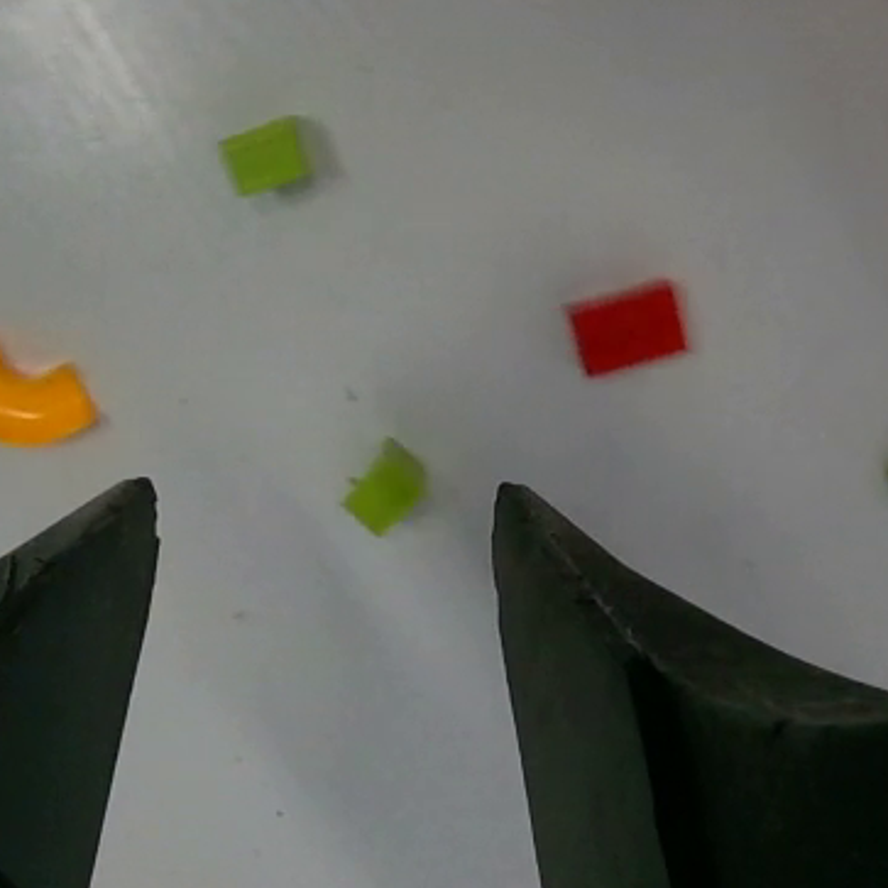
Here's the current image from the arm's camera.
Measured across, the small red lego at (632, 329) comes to 17mm.
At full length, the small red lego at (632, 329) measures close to 24mm.
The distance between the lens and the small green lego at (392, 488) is 224mm.
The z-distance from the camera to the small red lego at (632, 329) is 215mm.
